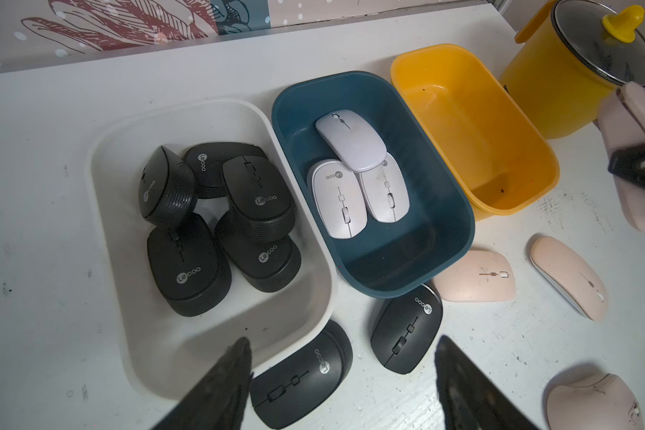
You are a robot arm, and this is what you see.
- As the camera sees it, on which side, right or left, is the black mice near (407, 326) free to be touched without a sideways swipe also catching the black mouse near (190, 264)?
- right
- An arrow drawn on the photo from the black mice to the black mouse near (190, 264) points which way horizontally, right or left?
- left
